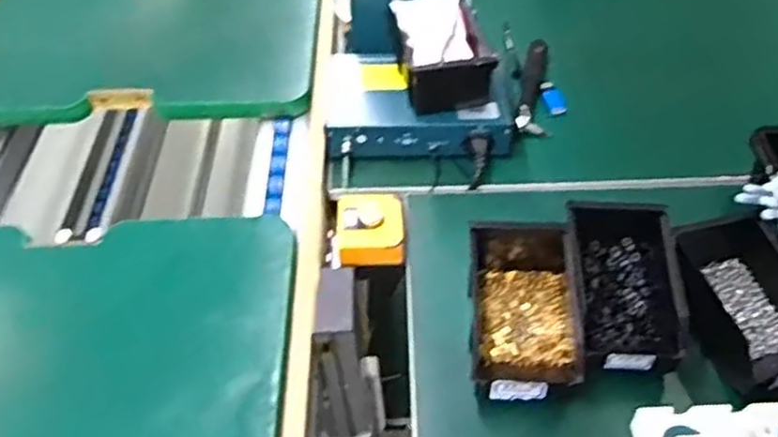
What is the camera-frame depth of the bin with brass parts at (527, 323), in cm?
72.9
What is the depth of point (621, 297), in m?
0.702
